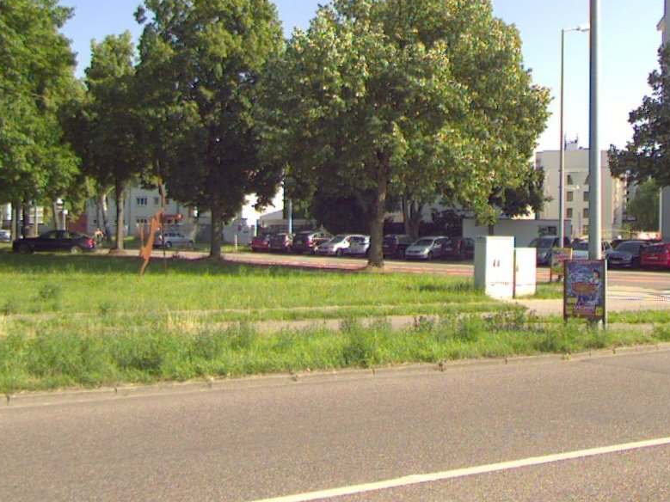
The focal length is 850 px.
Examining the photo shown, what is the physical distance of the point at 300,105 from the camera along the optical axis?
29661 millimetres

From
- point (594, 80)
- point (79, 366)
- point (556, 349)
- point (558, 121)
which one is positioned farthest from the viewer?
point (558, 121)

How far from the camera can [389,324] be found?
1360 centimetres

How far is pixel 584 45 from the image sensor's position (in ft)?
43.1

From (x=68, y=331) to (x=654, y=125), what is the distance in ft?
180

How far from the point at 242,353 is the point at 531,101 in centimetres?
2475

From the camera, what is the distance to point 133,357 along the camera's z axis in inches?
371

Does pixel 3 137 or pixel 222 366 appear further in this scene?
pixel 3 137

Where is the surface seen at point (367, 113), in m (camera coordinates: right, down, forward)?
(1.10, -4.50, 28.47)

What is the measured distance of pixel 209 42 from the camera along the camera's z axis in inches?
1454

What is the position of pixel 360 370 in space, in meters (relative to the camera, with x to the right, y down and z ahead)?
(0.30, 1.32, 9.82)

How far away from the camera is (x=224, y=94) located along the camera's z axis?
37.8m

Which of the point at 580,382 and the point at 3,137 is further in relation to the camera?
the point at 3,137

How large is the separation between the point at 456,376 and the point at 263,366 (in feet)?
6.92

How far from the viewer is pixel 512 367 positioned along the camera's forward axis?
9963 millimetres

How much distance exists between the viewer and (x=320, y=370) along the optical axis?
9.59 metres

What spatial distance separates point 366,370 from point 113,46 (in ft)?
139

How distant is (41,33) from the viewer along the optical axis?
130ft

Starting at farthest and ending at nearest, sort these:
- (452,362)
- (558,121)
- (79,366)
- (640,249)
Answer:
1. (640,249)
2. (558,121)
3. (452,362)
4. (79,366)

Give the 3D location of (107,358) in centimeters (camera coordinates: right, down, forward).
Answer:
(-243, 111, 910)

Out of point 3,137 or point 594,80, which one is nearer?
point 594,80

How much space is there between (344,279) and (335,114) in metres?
8.37

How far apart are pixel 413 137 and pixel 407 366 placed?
19.8 m
